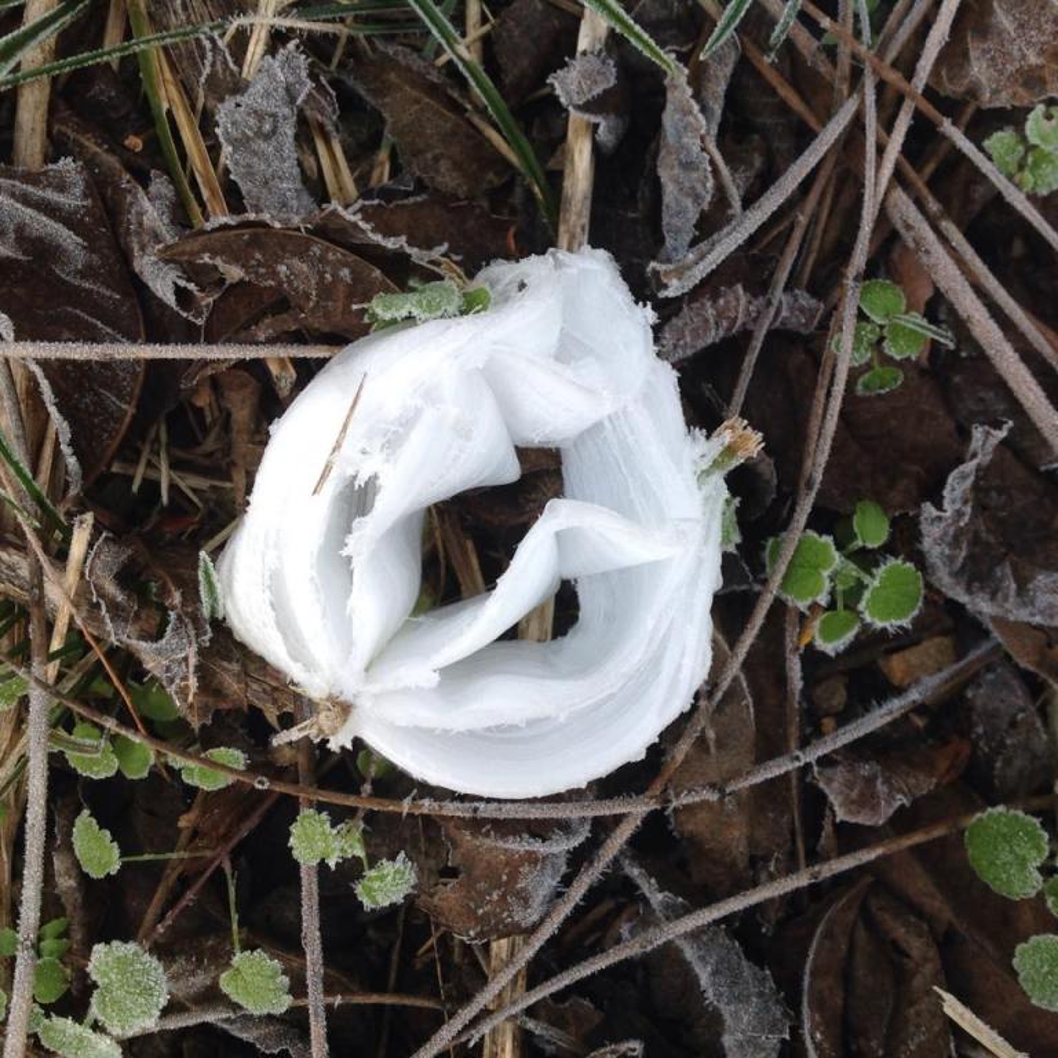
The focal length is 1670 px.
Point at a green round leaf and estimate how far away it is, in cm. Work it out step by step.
Position in the image: (1007, 852)
Opposite edges: (987, 812), (1031, 896)
Apparent size = √((1031 - 987)² + (896 - 812)²) = 95 px
Actual size ≈ 1.7 cm
Distance from the camera = focal length · actual size / apparent size = 1670 · 1.7 / 95 = 29.9 cm
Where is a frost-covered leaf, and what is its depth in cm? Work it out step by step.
Position in the image: (267, 135)
Opposite edges: (265, 214), (270, 55)
Apparent size = √((270 - 265)² + (214 - 55)²) = 159 px
Actual size ≈ 2.7 cm
Distance from the camera = focal length · actual size / apparent size = 1670 · 2.7 / 159 = 28.4 cm
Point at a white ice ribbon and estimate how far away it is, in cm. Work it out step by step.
Position in the image: (587, 536)
Opposite edges: (418, 776), (583, 251)
Apparent size = √((583 - 418)² + (776 - 251)²) = 550 px
Actual size ≈ 8.9 cm
Distance from the camera = focal length · actual size / apparent size = 1670 · 8.9 / 550 = 27.0 cm
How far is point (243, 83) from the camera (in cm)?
28.5
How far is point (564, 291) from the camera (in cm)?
27.5
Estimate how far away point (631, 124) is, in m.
0.294
